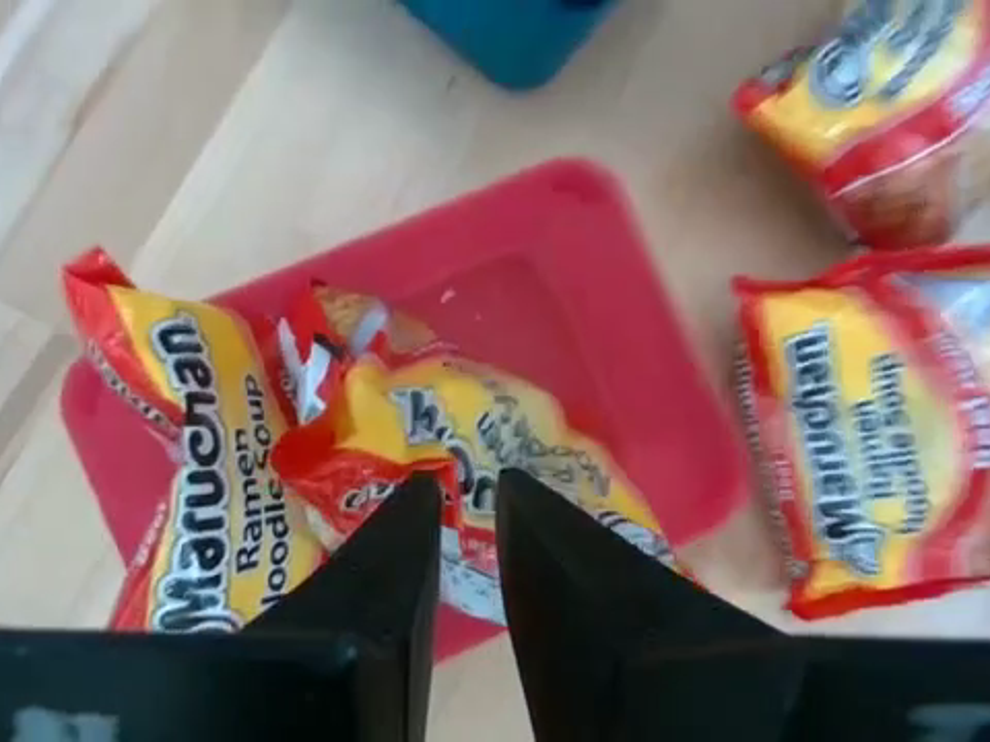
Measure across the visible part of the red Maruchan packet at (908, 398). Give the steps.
Physical size ~ 12.7 cm
Edge pixels: (885, 255), (941, 592)
Size in pixels = sqrt((941 - 885)**2 + (592 - 255)**2) = 342 px
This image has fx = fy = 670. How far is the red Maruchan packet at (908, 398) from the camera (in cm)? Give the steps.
Distance from the camera = focal length * physical size / size in pixels = 670 * 12.7 / 342 = 24.9 cm
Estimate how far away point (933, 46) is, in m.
0.25
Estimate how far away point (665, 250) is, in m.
0.28
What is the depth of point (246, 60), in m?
0.28
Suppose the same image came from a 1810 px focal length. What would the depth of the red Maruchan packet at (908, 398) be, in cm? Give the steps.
Distance from the camera = focal length * physical size / size in pixels = 1810 * 12.7 / 342 = 67.2 cm
